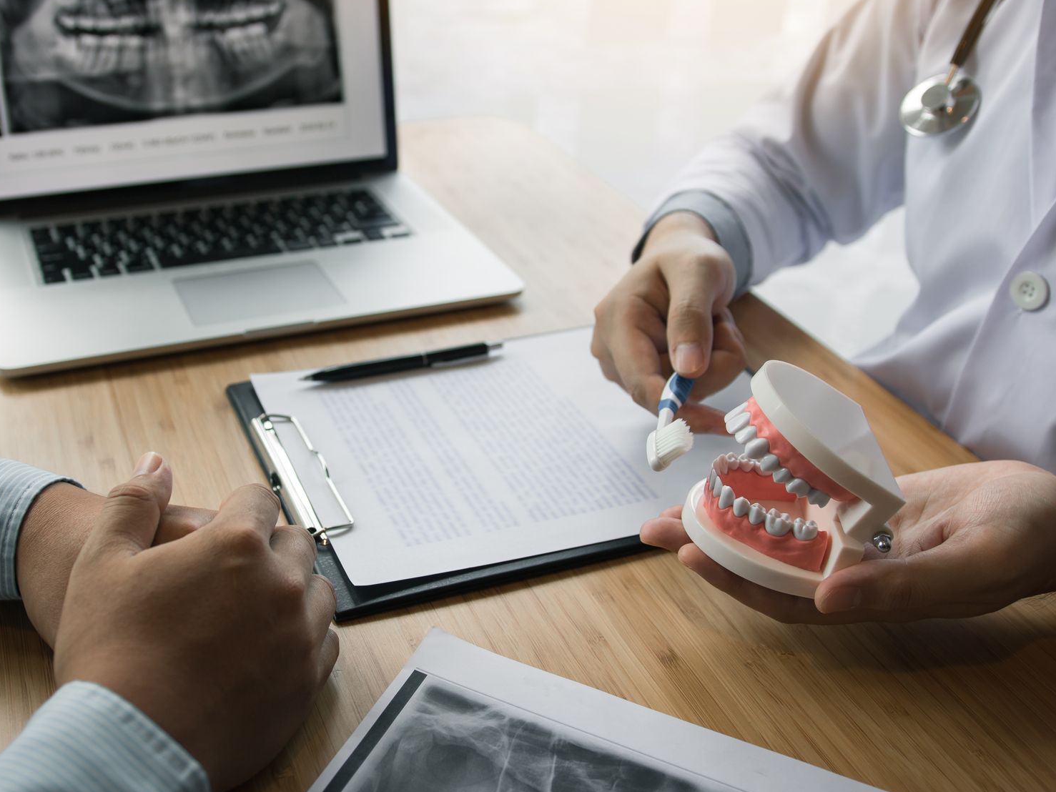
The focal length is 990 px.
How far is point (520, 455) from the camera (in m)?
0.796
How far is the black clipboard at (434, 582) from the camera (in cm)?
67.6
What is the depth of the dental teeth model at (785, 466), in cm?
58.8
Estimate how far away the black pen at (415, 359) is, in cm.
91.1
